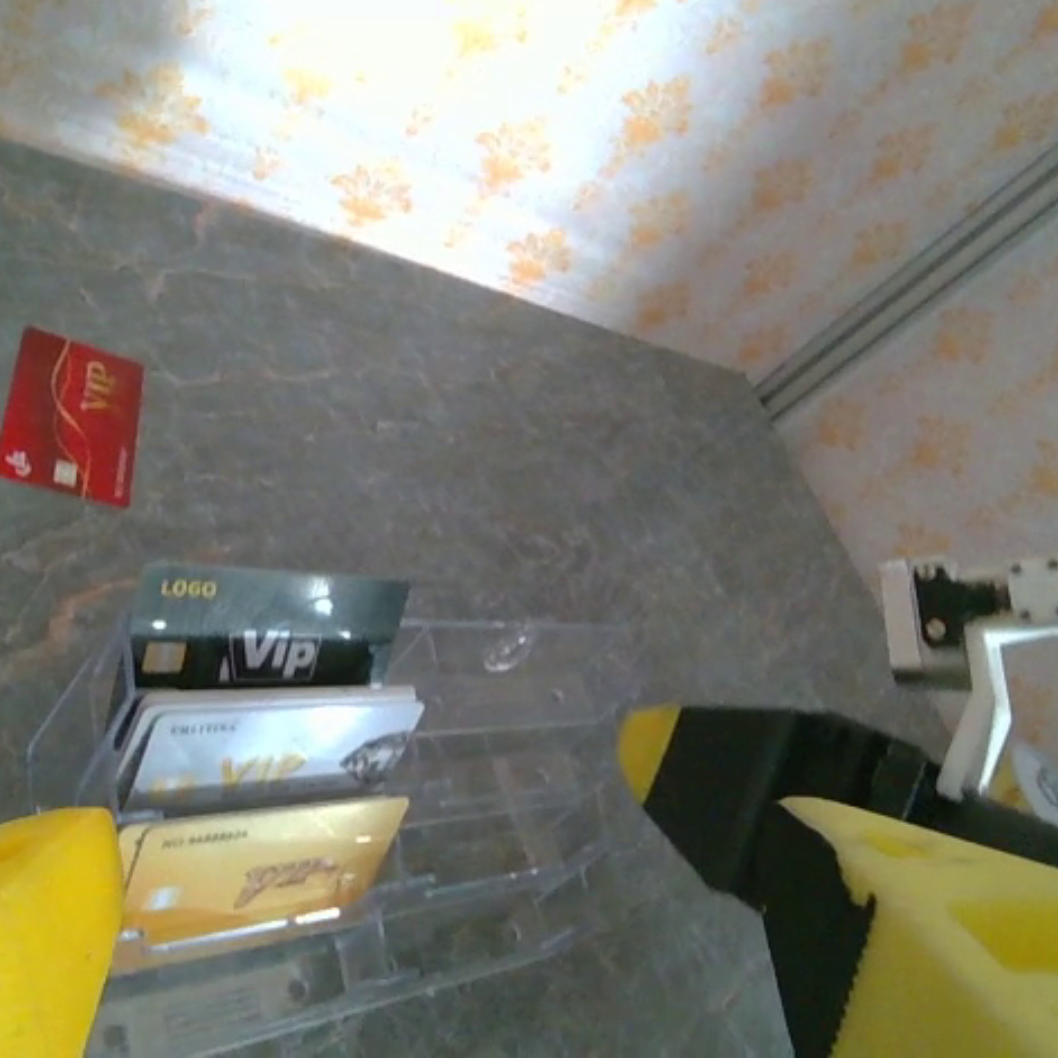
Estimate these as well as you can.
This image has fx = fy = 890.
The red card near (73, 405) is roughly 0.053 m across.
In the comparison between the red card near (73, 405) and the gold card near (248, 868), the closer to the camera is the gold card.
